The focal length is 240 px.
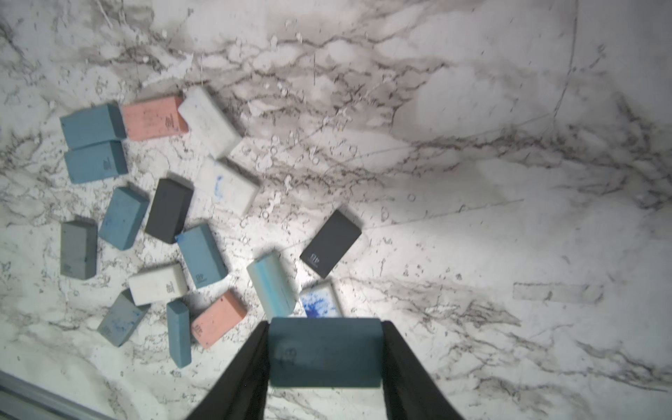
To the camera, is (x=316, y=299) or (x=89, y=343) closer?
(x=316, y=299)

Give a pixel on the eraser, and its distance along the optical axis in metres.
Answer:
(323, 352), 0.083 metres

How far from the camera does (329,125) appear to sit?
17.5 cm

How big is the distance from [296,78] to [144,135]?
0.409ft

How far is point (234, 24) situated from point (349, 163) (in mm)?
128

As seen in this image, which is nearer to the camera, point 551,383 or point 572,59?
point 572,59

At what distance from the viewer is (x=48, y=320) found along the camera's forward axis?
224 millimetres

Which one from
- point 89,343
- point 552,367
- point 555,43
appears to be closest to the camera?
point 555,43

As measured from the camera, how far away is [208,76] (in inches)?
7.12

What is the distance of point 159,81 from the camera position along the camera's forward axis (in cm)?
18.6

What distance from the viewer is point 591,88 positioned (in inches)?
6.05

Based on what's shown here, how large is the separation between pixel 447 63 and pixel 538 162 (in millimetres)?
89

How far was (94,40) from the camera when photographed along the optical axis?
0.188 metres

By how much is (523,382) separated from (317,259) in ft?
0.596

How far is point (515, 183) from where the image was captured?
0.543 feet

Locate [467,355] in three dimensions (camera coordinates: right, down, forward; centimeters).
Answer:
(10.9, 11.0, 18.3)

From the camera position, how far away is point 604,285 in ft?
0.548

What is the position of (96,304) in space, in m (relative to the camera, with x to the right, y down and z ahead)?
(-0.212, 0.087, 0.216)
